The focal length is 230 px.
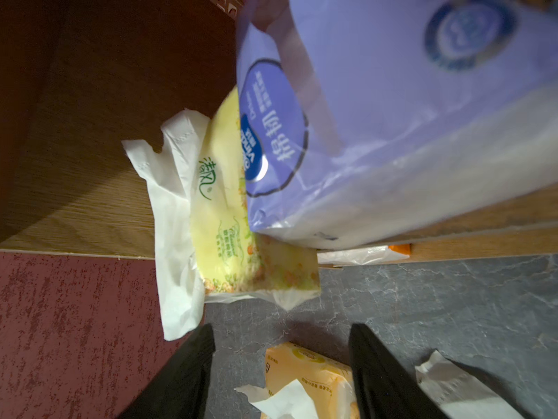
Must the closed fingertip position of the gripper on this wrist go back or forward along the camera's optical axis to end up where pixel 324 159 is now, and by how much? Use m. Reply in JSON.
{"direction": "back", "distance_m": 0.028}

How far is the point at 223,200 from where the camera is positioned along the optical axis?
114 millimetres

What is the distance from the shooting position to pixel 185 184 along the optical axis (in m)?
0.132

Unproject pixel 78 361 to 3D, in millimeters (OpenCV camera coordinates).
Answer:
(-408, 289, 480)

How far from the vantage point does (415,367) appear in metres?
0.234

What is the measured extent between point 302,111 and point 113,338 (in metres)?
0.657

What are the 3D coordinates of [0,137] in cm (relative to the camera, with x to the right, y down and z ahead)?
(-14.4, -3.5, 12.0)

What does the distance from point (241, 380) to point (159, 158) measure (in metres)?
0.452

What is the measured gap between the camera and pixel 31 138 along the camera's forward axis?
0.457ft

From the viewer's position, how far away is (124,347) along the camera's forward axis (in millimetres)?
533

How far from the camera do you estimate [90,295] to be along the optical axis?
0.509m

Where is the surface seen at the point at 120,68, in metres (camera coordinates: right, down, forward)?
(-0.122, -0.101, 0.178)

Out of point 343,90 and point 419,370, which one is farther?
point 419,370

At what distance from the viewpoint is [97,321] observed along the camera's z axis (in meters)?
0.509

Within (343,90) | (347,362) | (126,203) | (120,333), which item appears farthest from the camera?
(120,333)

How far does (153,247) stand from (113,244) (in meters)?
0.025

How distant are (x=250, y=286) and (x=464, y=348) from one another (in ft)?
0.752

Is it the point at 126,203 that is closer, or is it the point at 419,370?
the point at 126,203

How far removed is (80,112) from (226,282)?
0.151m

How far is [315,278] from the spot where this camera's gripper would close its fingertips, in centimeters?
4.0

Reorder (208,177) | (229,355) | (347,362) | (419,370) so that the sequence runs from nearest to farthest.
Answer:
1. (208,177)
2. (419,370)
3. (347,362)
4. (229,355)

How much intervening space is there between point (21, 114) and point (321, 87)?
6.79 inches

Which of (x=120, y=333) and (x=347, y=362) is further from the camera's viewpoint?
(x=120, y=333)

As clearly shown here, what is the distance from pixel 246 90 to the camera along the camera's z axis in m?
0.087

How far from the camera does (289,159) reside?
3.02 inches

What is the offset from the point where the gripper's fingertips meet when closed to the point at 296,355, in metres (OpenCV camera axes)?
(0.023, 0.127, 0.211)

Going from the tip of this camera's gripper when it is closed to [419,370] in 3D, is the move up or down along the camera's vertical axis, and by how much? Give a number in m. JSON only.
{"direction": "down", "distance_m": 0.096}
